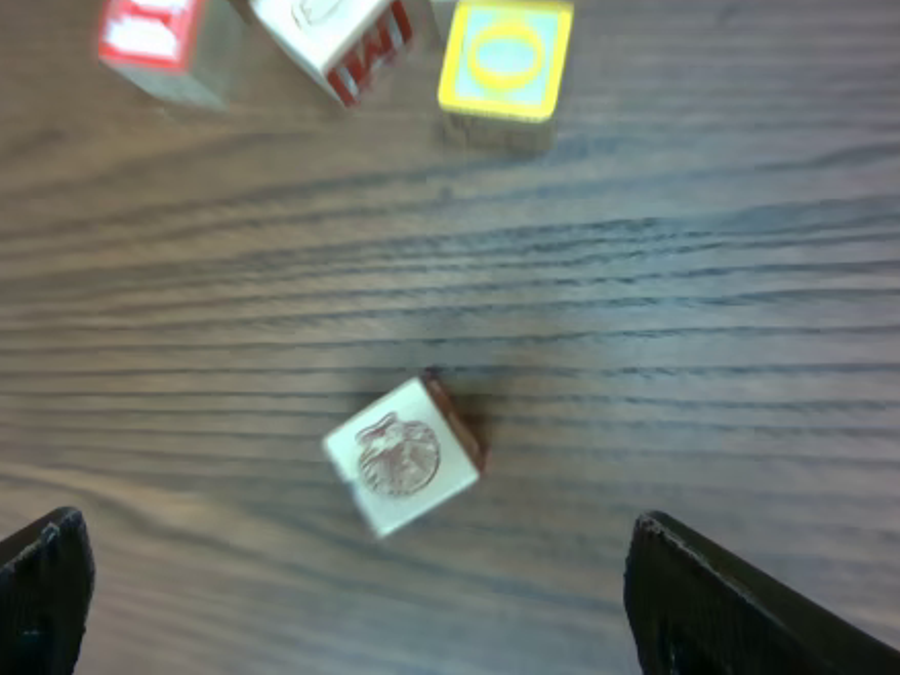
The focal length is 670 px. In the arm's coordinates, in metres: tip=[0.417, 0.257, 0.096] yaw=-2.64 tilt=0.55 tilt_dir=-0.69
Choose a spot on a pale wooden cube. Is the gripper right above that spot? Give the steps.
Pale wooden cube: at (404, 452)
Spot straight below the gripper: (420, 465)
Offset right in the image ≈ -0.004 m
Offset up in the image ≈ 0.003 m
Image right, in the arm's axes = (cos(yaw), sin(yaw)) = (cos(-2.64), sin(-2.64)) = (-0.877, -0.481)
Image up, in the arm's axes = (-sin(yaw), cos(yaw)) = (0.481, -0.877)
Move = offset right · image right + offset up · image up = -0.004 · (-0.877, -0.481) + 0.003 · (0.481, -0.877) = (0.005, -0.001) m
Target = tip + move = (0.417, 0.257) + (0.005, -0.001) = (0.422, 0.256) m
Length of the move = √(0.005² + (-0.001)²) = 0.005 m
Lined up (within 0.02 m)? 0.005 < 0.02, so yes
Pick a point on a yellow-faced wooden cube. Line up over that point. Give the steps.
Yellow-faced wooden cube: at (509, 40)
Spot straight below the gripper: (420, 465)
Offset right in the image ≈ 0.023 m
Offset up in the image ≈ 0.107 m
Image right, in the arm's axes = (cos(yaw), sin(yaw)) = (cos(-2.64), sin(-2.64)) = (-0.877, -0.481)
Image up, in the arm's axes = (-sin(yaw), cos(yaw)) = (0.481, -0.877)
Move = offset right · image right + offset up · image up = 0.023 · (-0.877, -0.481) + 0.107 · (0.481, -0.877) = (0.031, -0.105) m
Target = tip + move = (0.417, 0.257) + (0.031, -0.105) = (0.448, 0.152) m
Length of the move = √(0.031² + (-0.105)²) = 0.109 m
Lined up before moving (within 0.02 m)? 0.109 ≥ 0.02, so no
